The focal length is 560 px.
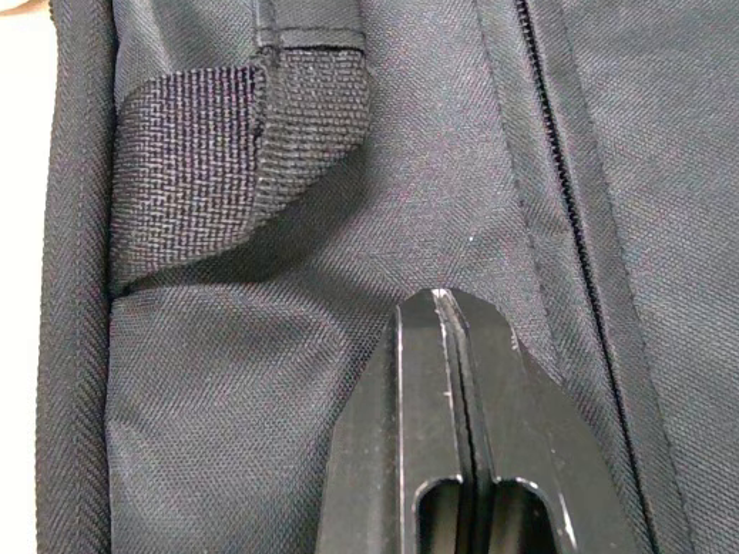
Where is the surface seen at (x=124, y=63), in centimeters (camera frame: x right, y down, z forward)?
(-5.2, -4.5, 11.8)

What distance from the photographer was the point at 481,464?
2.44 inches

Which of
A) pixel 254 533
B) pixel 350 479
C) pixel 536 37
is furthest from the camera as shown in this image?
pixel 536 37

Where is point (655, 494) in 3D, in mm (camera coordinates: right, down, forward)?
(44, 34, 86)

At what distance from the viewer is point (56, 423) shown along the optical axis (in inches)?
3.46

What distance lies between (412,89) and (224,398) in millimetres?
69

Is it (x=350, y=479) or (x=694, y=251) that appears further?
(x=694, y=251)

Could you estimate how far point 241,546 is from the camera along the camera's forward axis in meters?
0.08

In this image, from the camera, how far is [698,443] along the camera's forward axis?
8.8cm

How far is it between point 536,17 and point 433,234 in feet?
0.19

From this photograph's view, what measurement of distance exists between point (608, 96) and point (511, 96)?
0.79 inches

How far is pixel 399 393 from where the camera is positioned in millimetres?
69

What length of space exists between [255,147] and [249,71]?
15 mm

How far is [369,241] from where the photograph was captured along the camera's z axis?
0.341ft

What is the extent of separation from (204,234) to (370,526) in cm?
5.9

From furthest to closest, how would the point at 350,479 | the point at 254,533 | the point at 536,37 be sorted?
the point at 536,37 → the point at 254,533 → the point at 350,479

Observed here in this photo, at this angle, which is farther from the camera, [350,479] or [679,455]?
[679,455]

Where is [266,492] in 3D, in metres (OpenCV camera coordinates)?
(-0.015, 0.032, 0.086)

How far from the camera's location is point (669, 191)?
103 millimetres

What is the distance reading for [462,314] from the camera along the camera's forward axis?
81mm

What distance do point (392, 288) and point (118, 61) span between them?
0.08m

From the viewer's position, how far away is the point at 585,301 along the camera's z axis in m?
0.10

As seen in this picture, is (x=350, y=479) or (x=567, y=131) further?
(x=567, y=131)
